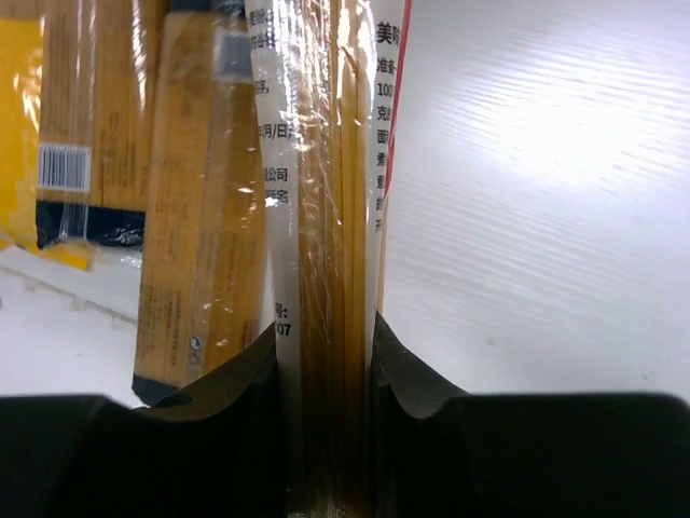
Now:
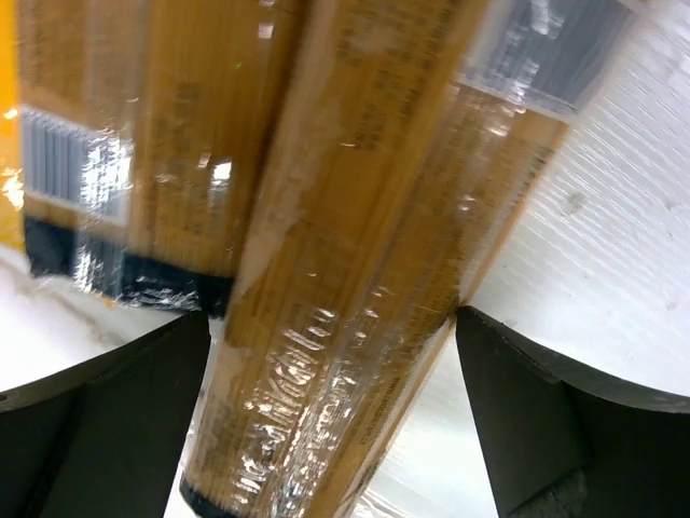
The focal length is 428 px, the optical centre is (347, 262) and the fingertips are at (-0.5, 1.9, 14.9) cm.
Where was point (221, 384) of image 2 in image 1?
[145, 273]
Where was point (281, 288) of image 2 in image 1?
[166, 195]
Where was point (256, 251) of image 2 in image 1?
[152, 182]
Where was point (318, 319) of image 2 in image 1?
[185, 205]
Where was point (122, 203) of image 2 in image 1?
[86, 178]
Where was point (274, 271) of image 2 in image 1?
[161, 188]
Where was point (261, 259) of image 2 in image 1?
[155, 184]
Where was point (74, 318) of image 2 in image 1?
[62, 297]
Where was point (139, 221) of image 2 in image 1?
[95, 186]
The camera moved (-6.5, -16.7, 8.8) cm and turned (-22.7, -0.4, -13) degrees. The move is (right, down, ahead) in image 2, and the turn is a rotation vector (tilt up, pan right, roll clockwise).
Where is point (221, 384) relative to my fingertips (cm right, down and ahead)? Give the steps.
Same point in image 1: (145, 273)
Lens distortion: small
Without the rotation = (145, 273) rotated by (22.7, 0.4, 13) degrees = (153, 46)
Shift in y = 46 - 384 = -338 px
Pixels from centre = 46 - 262 = -216 px
Depth = (focal length * move down - pixels from centre * move ahead) / shift = (428 * (-16.7) - (-216) * 8.8) / (-338) = (-7147.6 - (-1900.8)) / (-338) = -5246.8 / (-338) = 15.5 cm
Right of the camera = (x - centre x) * depth / focal length = (221 - 347) * 15.5 / 428 = -4.6 cm
Down from the camera = (y - centre y) * depth / focal length = (384 - 262) * 15.5 / 428 = 4.4 cm
From the fingertips = (right, down, depth) - fingertips = (-4.6, 4.4, 15.5) - (-0.5, 1.9, 14.9) = (-4.1, 2.5, 0.6) cm
Between the fingers? no
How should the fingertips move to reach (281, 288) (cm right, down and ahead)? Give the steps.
Same point in image 1: (166, 195)
Lens distortion: small
Without the rotation = (166, 195) rotated by (22.7, 0.4, 13) degrees = (182, -49)
Shift in y = -49 - 288 = -337 px
Pixels from centre = -49 - 262 = -311 px
Depth = (focal length * move down - pixels from centre * move ahead) / shift = (428 * (-16.7) - (-311) * 8.8) / (-337) = (-7147.6 - (-2736.8)) / (-337) = -4410.8 / (-337) = 13.1 cm
Right of the camera = (x - centre x) * depth / focal length = (281 - 347) * 13.1 / 428 = -2.0 cm
Down from the camera = (y - centre y) * depth / focal length = (288 - 262) * 13.1 / 428 = 0.8 cm
From the fingertips = (right, down, depth) - fingertips = (-2.0, 0.8, 13.1) - (-0.5, 1.9, 14.9) = (-1.5, -1.1, -1.8) cm
Between the fingers? no
